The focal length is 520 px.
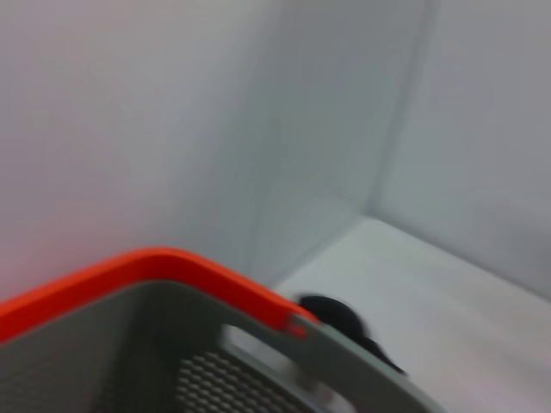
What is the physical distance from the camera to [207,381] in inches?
16.56

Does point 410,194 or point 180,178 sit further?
point 410,194

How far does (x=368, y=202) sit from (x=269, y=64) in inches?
18.52

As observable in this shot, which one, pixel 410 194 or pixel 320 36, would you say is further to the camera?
pixel 410 194

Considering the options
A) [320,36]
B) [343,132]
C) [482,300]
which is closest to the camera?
[320,36]

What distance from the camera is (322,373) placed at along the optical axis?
0.360 metres

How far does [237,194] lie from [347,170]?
0.885ft

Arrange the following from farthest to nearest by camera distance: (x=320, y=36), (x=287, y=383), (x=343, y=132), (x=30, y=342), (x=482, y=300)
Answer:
1. (x=482, y=300)
2. (x=343, y=132)
3. (x=320, y=36)
4. (x=287, y=383)
5. (x=30, y=342)

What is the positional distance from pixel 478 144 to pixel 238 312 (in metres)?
0.562

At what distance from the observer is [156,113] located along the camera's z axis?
375mm

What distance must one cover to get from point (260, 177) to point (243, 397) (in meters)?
0.220

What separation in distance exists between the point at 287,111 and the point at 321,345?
10.15 inches

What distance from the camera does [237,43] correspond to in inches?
16.40

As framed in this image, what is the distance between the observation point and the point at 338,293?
0.716 meters

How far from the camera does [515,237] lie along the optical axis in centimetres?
81.6

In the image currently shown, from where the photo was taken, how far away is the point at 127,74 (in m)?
0.339

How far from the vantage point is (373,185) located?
34.17 inches

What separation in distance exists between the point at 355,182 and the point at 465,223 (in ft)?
0.691

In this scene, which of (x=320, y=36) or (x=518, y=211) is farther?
(x=518, y=211)

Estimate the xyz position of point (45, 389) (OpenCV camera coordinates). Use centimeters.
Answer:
(-15.2, 12.1, 35.8)

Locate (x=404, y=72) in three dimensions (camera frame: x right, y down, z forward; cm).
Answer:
(19.3, -19.8, 75.8)

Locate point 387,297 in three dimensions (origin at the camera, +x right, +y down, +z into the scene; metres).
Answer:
(0.165, 0.122, 0.734)

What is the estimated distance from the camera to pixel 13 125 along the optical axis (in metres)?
0.290
